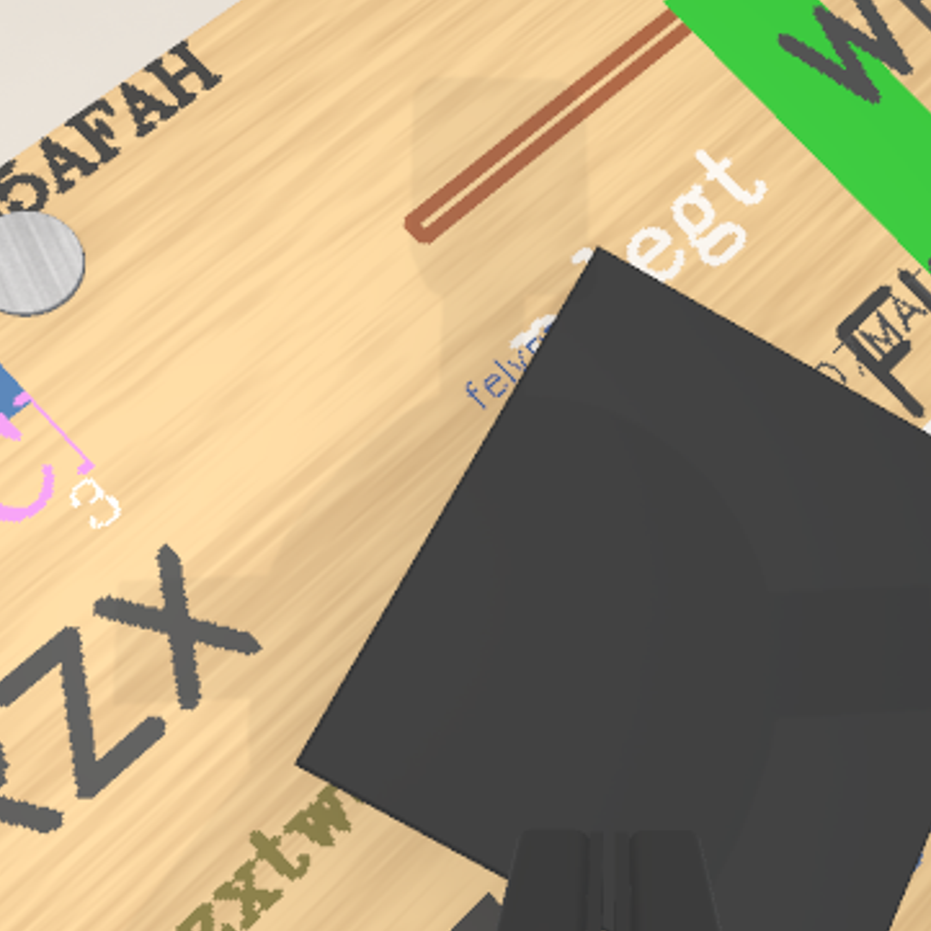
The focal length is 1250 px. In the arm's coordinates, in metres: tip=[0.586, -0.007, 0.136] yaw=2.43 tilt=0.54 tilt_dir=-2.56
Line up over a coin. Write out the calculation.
Coin: at (27, 264)
Spot straight below the gripper: (519, 846)
Gap right in the image ~ -0.091 m
Gap up in the image ~ 0.101 m
Image right, in the arm's axes = (cos(yaw), sin(yaw)) = (cos(2.43), sin(2.43)) = (-0.757, 0.653)
Image up, in the arm's axes = (-sin(yaw), cos(yaw)) = (-0.653, -0.757)
Move = gap right * image right + gap up * image up = -0.091 * (-0.757, 0.653) + 0.101 * (-0.653, -0.757) = (0.003, -0.136) m
Target = tip + move = (0.586, -0.007) + (0.003, -0.136) = (0.589, -0.143) m
Distance to move = sqrt(0.003**2 + (-0.136)**2) = 0.136 m
Already lined up (within 0.02 m)? 0.136 >= 0.02, so no
